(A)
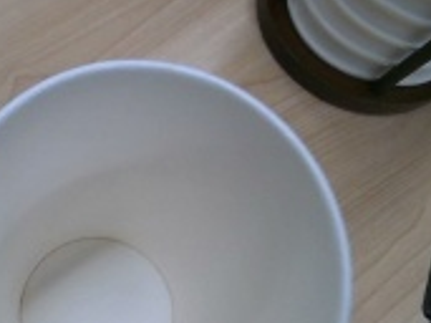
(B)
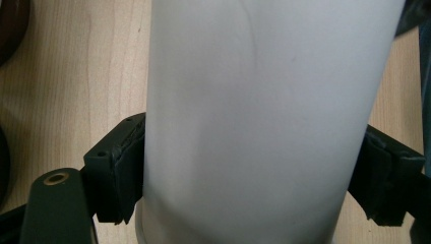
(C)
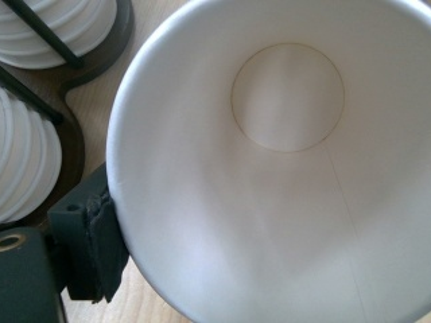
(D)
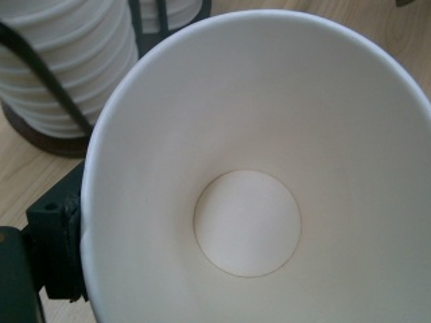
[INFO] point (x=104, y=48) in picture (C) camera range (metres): 0.193
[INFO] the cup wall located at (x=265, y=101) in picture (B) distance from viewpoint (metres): 0.043
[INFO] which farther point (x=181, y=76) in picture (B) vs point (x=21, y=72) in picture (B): point (x=21, y=72) in picture (B)
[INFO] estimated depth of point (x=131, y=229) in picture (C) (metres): 0.065
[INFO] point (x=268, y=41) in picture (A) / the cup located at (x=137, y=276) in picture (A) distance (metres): 0.131
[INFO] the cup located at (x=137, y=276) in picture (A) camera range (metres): 0.215
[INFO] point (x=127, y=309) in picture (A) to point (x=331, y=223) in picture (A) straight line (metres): 0.110
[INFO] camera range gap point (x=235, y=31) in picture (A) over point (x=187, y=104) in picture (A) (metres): 0.147
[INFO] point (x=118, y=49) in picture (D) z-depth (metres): 0.152
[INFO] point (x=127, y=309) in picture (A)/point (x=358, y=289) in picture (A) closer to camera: point (x=127, y=309) in picture (A)
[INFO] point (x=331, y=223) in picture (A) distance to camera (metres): 0.126
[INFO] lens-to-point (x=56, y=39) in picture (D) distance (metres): 0.118
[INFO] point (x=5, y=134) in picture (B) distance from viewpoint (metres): 0.135
